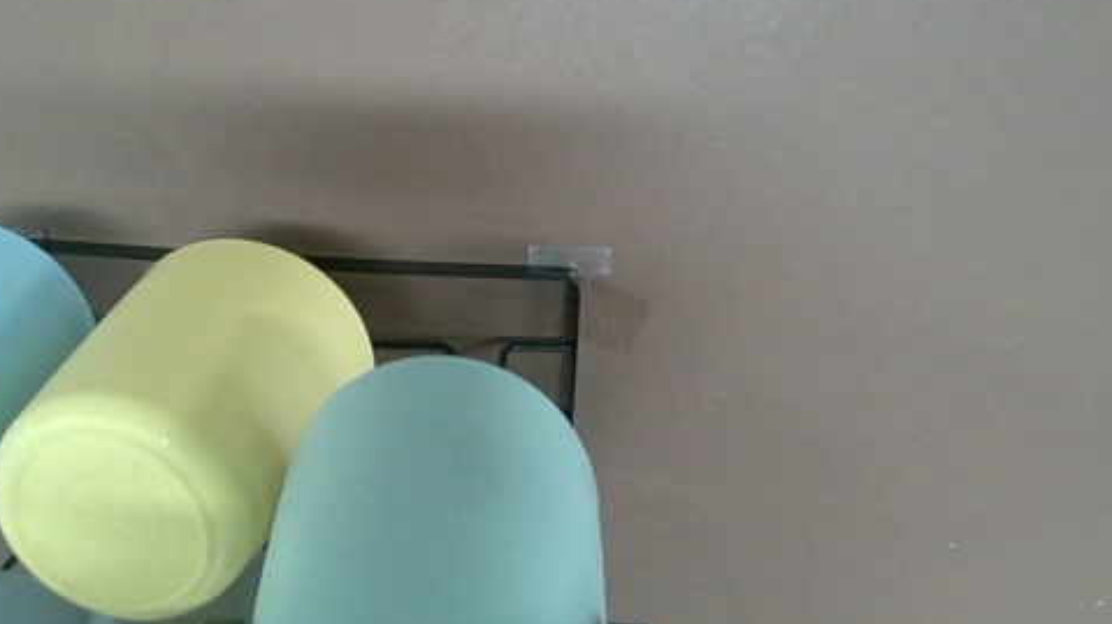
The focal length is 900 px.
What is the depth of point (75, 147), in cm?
32.5
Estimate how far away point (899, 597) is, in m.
0.372
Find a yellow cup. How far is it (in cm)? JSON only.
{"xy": [138, 476], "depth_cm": 18.2}
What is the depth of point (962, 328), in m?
0.331
